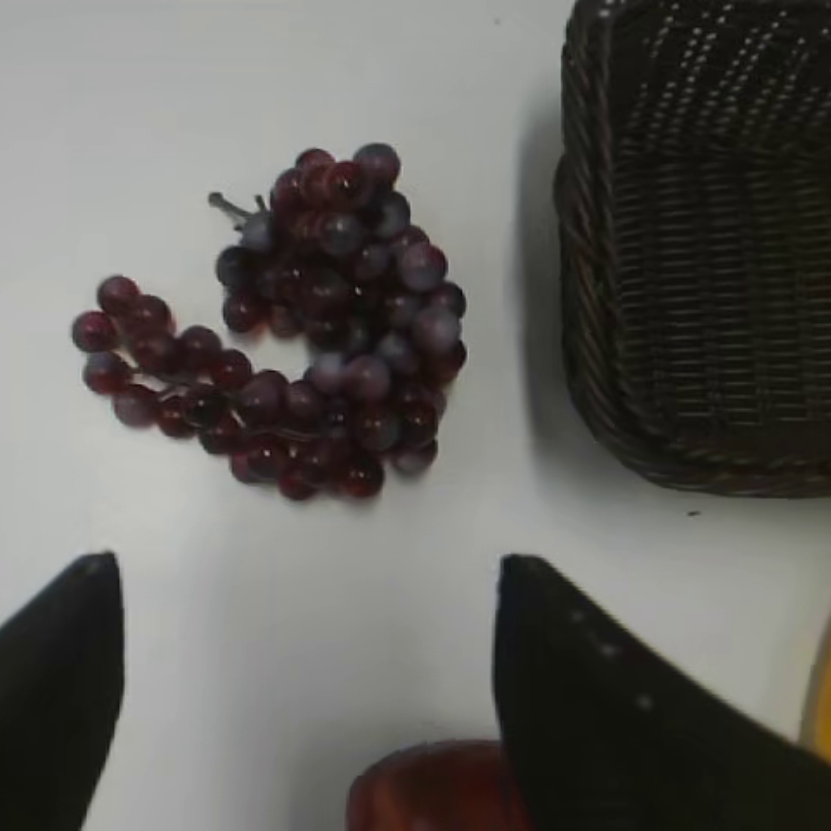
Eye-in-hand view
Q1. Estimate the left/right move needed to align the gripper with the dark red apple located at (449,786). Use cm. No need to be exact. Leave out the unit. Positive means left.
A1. -5

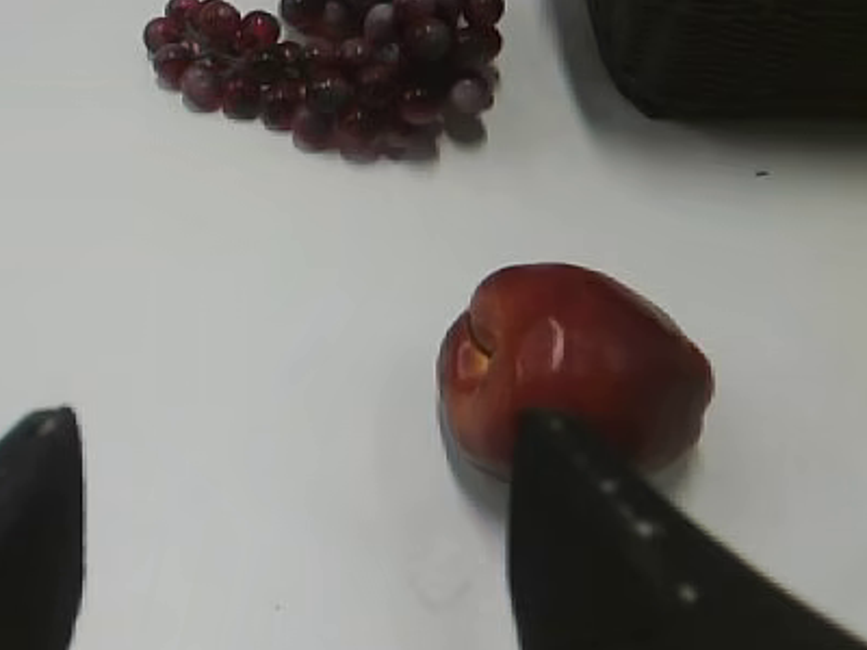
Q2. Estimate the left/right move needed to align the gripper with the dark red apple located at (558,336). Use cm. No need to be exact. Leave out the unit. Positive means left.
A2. -8

